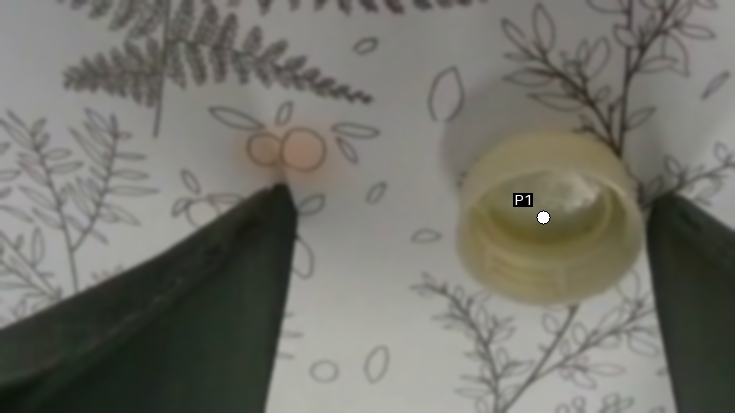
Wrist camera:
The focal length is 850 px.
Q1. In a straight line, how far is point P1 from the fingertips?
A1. 13 mm

